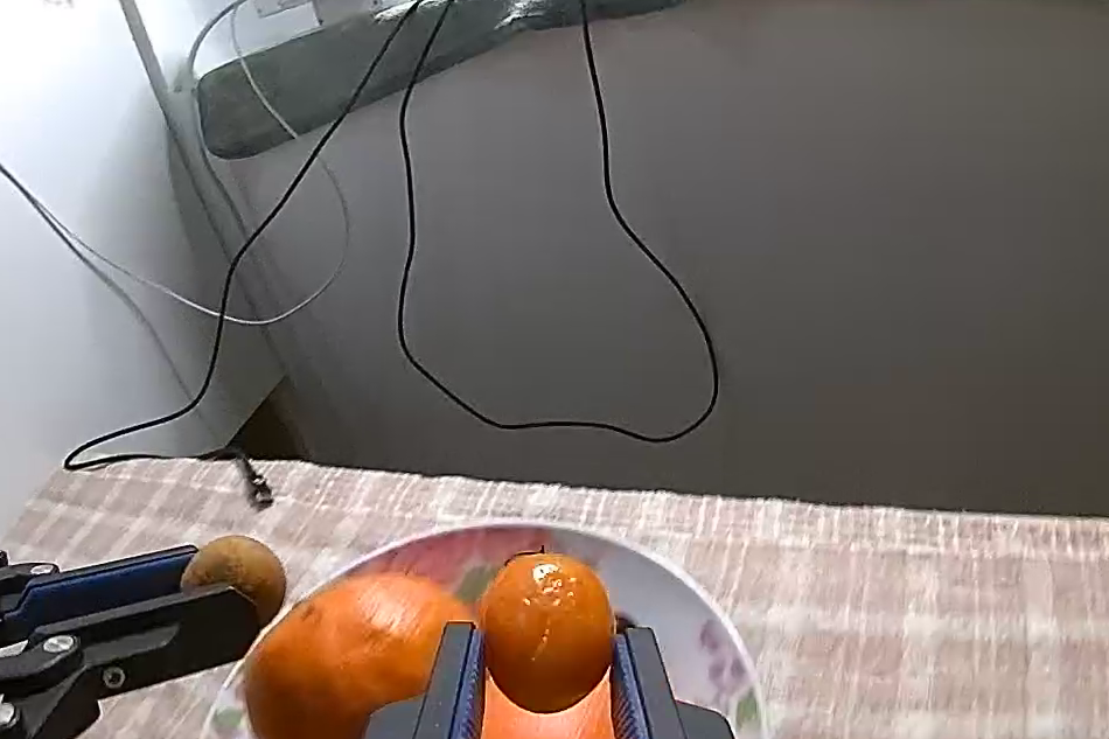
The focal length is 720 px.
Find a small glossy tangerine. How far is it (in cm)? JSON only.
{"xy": [546, 629], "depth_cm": 11.6}
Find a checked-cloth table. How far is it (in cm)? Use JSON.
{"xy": [1060, 662], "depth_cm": 18.8}
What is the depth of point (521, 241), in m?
0.53
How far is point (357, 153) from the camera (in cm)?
51.1
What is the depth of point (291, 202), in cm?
56.3
